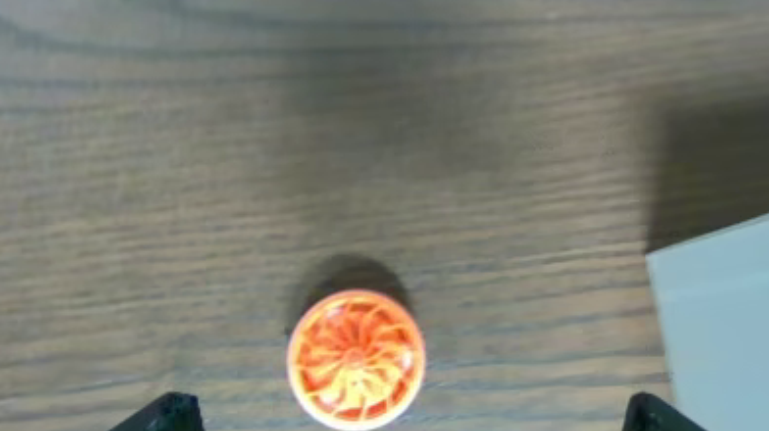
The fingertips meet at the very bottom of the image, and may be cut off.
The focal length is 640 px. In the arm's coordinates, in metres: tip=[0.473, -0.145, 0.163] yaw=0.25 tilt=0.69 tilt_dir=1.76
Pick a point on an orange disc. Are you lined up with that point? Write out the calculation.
Orange disc: at (358, 345)
Going straight down, the gripper lands at: (376, 384)
Offset right in the picture ~ -0.007 m
Offset up in the picture ~ 0.014 m
Picture right, in the arm's axes = (cos(yaw), sin(yaw)) = (cos(0.25), sin(0.25)) = (0.969, 0.247)
Picture up, in the arm's axes = (-sin(yaw), cos(yaw)) = (-0.247, 0.969)
Move = offset right * picture right + offset up * picture up = -0.007 * (0.969, 0.247) + 0.014 * (-0.247, 0.969) = (-0.010, 0.012) m
New position = tip + move = (0.473, -0.145) + (-0.010, 0.012) = (0.463, -0.133) m
Distance to move = sqrt((-0.010)**2 + 0.012**2) = 0.016 m
Lined up (within 0.02 m)? 0.016 < 0.02, so yes
